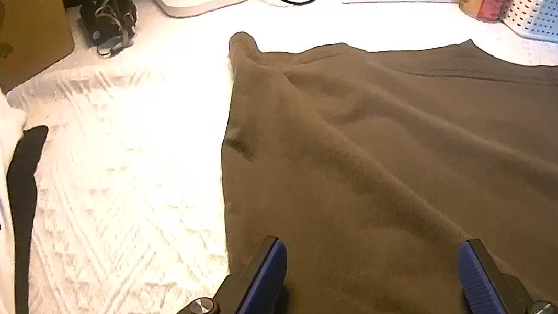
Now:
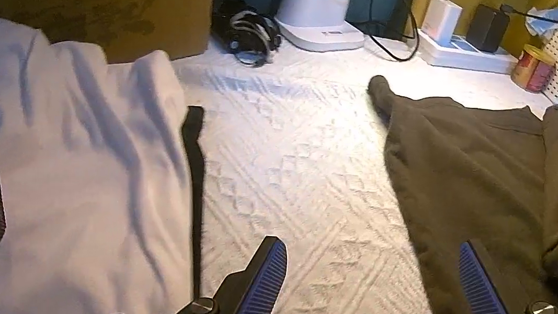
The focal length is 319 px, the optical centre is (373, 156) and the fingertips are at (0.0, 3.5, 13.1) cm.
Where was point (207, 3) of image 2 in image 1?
[58, 2]
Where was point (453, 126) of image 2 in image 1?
[336, 84]
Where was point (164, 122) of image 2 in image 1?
out of view
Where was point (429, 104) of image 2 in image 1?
[311, 57]
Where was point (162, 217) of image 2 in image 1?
out of view
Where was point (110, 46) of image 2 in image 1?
out of view
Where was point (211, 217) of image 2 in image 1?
[36, 259]
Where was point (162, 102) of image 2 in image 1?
out of view
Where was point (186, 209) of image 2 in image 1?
[9, 257]
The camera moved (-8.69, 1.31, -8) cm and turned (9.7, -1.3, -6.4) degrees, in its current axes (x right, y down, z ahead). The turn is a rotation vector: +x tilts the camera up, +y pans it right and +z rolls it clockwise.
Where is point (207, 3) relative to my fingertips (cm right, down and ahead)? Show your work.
Match in image 1: (58, 2)
Lens distortion: too large to triangulate
Estimated depth ~ 24.1 cm
Right of the camera ~ -15.3 cm
Down from the camera ~ -14.1 cm
From the fingertips = (right, down, depth) - fingertips = (-15.3, -14.1, 24.1) - (0.0, 3.5, 13.1) = (-15.3, -17.6, 11.0) cm
Between the fingers? no
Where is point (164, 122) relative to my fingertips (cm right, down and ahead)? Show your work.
Match in image 1: out of view, so can't triangulate
Estimated depth ~ 15.5 cm
Right of the camera ~ -12.1 cm
Down from the camera ~ -2.0 cm
From the fingertips = (right, down, depth) - fingertips = (-12.1, -2.0, 15.5) - (0.0, 3.5, 13.1) = (-12.1, -5.5, 2.4) cm
Between the fingers? no
